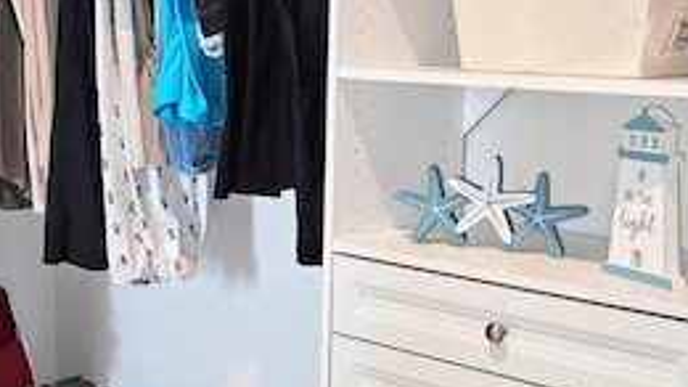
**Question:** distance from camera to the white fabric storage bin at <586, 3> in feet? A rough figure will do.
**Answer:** Approximately 6ft

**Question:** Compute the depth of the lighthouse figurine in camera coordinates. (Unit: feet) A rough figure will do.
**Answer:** Approximately 6ft

